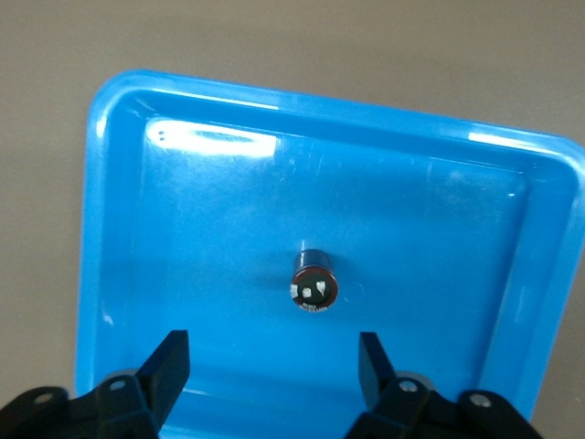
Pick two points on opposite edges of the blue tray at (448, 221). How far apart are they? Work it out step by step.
Physical size ≈ 33.3 cm
Edge pixels: (82, 242), (560, 314)
Size in the image = √((560 − 82)² + (314 − 242)²) = 483 px
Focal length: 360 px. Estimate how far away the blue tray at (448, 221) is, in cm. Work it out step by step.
Distance from the camera = focal length × physical size ÷ size in the image = 360 × 33.3 ÷ 483 = 24.8 cm
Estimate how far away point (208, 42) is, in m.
0.246
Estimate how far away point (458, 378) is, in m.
0.283
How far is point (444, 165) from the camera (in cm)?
25.5
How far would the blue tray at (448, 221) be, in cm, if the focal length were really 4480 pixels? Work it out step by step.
Distance from the camera = focal length × physical size ÷ size in the image = 4480 × 33.3 ÷ 483 = 308.9 cm
